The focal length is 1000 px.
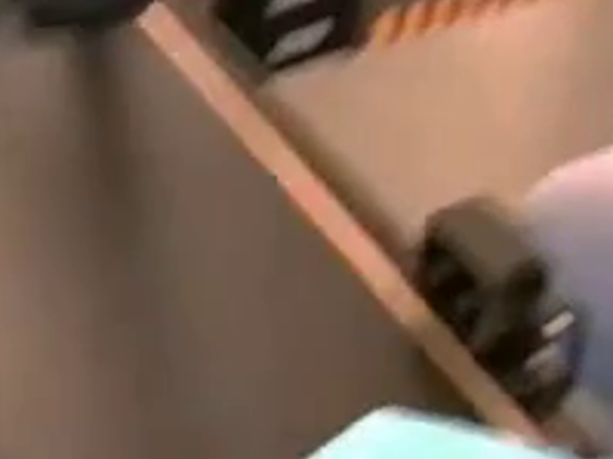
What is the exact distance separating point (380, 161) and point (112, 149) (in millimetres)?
1269

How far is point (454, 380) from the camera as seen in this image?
40.7cm

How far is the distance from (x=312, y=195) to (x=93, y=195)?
10.5cm

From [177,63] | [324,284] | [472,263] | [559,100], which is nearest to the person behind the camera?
[472,263]

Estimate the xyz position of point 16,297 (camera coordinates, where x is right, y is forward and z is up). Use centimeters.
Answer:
(-13.0, 43.4, -3.0)

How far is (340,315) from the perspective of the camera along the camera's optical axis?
43.2 centimetres

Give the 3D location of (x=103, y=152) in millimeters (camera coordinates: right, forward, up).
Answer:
(-104, 505, 39)

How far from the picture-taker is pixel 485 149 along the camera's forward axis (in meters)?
1.78

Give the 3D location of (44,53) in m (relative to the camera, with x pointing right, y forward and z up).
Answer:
(-0.150, 0.568, 0.100)

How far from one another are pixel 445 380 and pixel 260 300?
0.09 meters

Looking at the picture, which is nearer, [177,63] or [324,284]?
[324,284]

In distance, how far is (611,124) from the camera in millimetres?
1836

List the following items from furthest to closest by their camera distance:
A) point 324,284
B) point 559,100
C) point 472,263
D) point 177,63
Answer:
point 559,100, point 177,63, point 324,284, point 472,263

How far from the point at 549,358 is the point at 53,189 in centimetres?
24.4

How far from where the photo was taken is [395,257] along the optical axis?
456mm

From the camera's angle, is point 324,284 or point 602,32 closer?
point 324,284

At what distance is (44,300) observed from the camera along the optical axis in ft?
1.42

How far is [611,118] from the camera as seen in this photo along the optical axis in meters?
1.84

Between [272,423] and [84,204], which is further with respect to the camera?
[84,204]

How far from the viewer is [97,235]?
1.519 feet

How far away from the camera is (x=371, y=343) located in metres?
0.42

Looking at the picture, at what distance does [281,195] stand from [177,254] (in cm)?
6.1

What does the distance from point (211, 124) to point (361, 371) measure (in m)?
0.17
